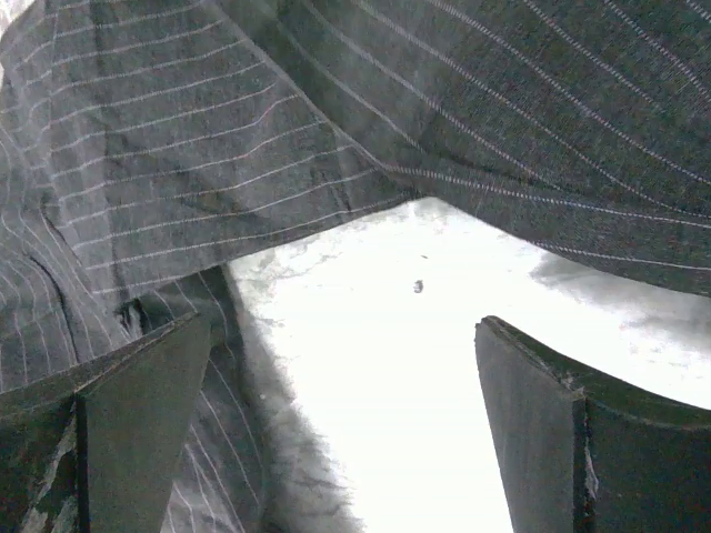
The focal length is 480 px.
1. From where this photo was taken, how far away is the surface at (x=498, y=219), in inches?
6.4in.
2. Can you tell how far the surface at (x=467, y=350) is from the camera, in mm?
187mm.
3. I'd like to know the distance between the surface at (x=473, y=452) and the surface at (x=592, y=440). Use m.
0.134m.
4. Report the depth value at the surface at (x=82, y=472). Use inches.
3.2in.
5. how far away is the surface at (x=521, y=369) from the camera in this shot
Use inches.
4.1in.
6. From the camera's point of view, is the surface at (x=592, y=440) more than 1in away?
Yes.
